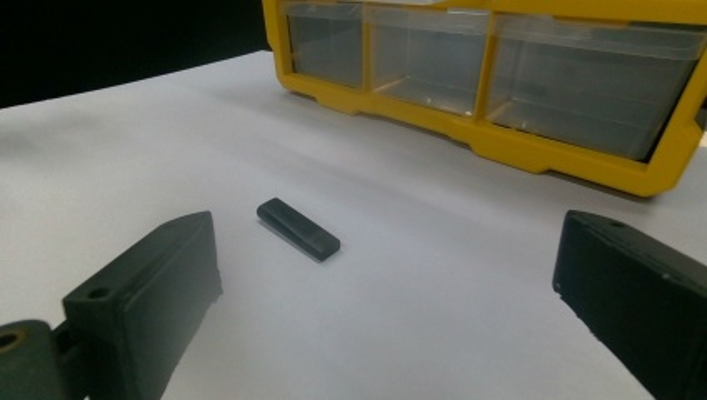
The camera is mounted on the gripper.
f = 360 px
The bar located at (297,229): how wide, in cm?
1.7 cm
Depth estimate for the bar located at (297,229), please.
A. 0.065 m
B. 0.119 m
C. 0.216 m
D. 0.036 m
C
